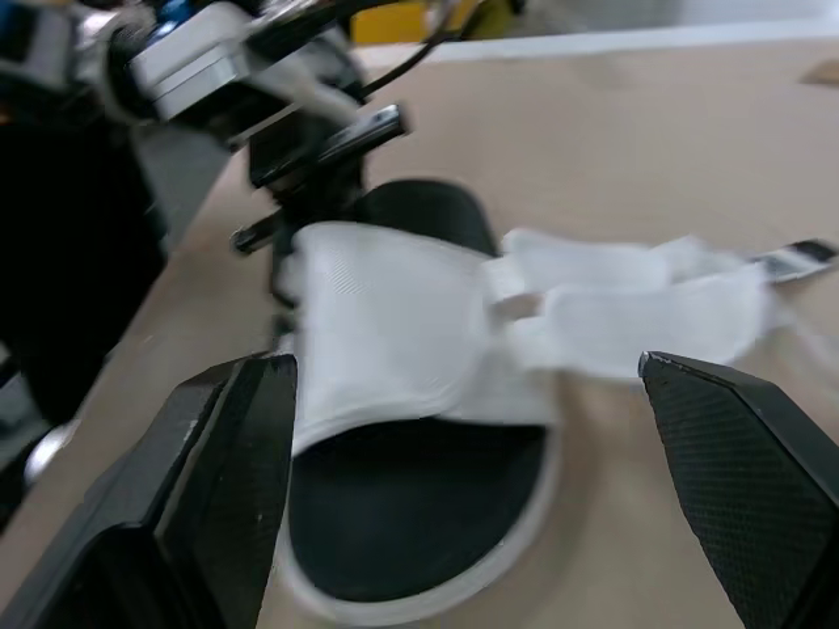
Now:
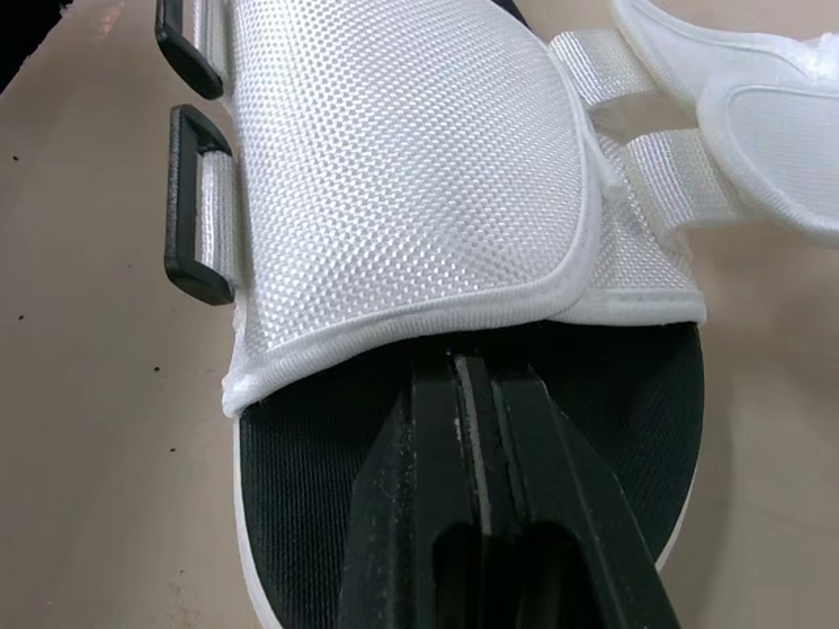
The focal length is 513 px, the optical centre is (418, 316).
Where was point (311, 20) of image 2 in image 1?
[338, 272]
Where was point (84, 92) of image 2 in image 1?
[191, 294]
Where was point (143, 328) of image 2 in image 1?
hidden
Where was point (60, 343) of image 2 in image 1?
hidden
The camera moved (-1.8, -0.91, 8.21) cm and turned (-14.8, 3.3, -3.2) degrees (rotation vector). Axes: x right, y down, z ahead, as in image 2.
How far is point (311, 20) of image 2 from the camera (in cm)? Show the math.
In image 1: (338, 272)
Lens distortion: small
Corrected for the turn = (338, 272) rotated by (14.8, -3.3, 3.2) degrees = (308, 125)
Parallax in y = 125 - 20 = 105 px
Pixels from centre = 125 - 316 = -191 px
Depth = (focal length * move down - pixels from centre * move ahead) / parallax = (513 * (-0.91) - (-191) * 8.21) / 105 = (-466.83 - (-1568.11)) / 105 = 1101.28 / 105 = 10.5 cm
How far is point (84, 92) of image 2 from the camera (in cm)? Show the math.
In image 1: (191, 294)
Lens distortion: small
Corrected for the turn = (191, 294) rotated by (14.8, -3.3, 3.2) degrees = (148, 139)
Parallax in x = 148 - 84 = 64 px
Pixels from centre = 148 - 418 = -270 px
Depth = (focal length * move right - pixels from centre * move ahead) / parallax = (513 * (-1.8) - (-270) * 8.21) / 64 = (-923.4 - (-2216.7)) / 64 = 1293.3 / 64 = 20.2 cm
